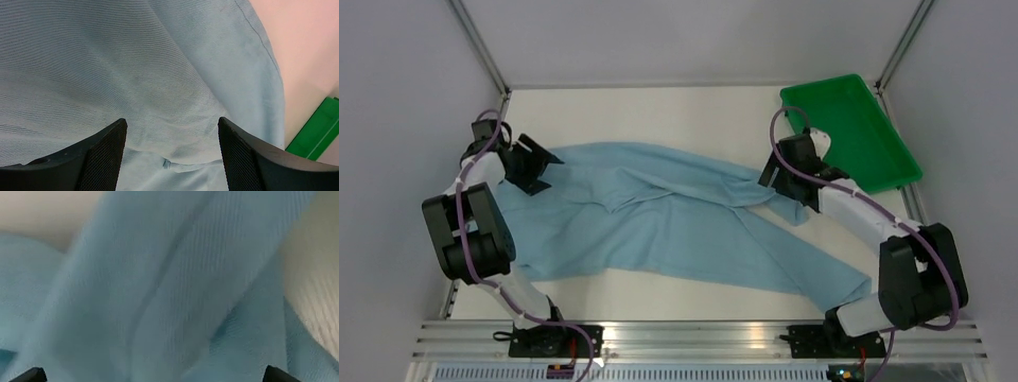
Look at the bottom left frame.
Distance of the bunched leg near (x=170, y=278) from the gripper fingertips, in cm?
5.7 cm

